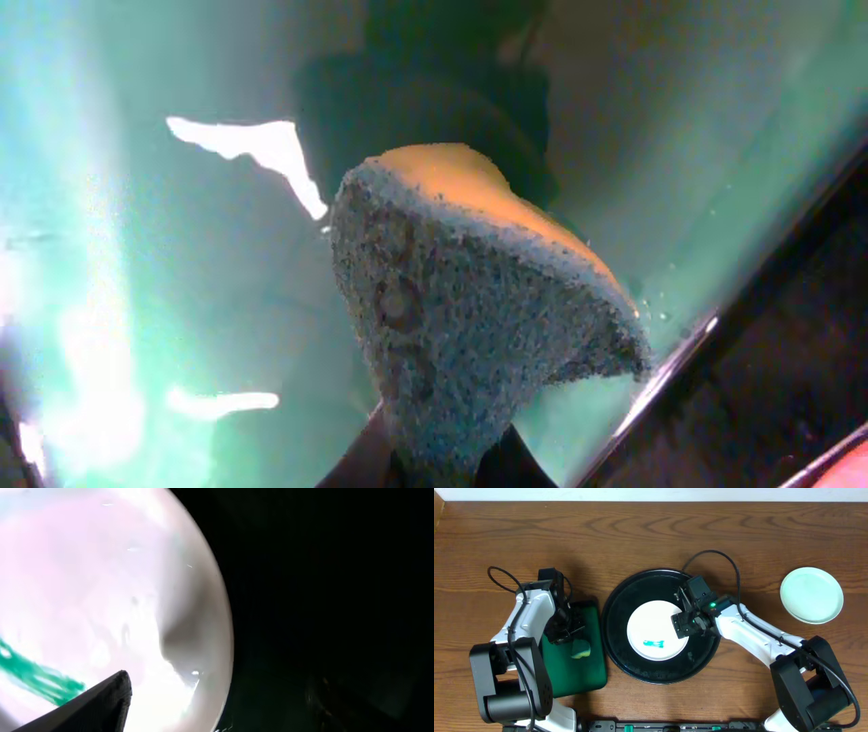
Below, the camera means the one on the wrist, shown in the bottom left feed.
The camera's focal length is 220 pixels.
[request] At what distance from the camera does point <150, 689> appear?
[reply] 12.7cm
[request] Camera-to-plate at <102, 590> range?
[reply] 12.1cm
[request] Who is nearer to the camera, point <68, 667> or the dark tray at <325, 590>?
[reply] the dark tray at <325, 590>
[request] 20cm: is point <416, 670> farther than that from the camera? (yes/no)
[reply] no
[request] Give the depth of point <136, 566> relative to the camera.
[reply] 11.6cm
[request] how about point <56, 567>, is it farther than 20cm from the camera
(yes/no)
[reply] no
